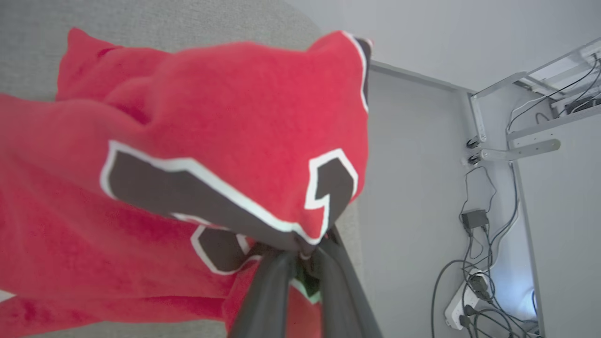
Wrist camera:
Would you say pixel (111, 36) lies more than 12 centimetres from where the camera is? Yes
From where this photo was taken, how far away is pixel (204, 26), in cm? 26.6 centimetres
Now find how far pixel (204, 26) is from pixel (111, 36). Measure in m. 0.095 metres
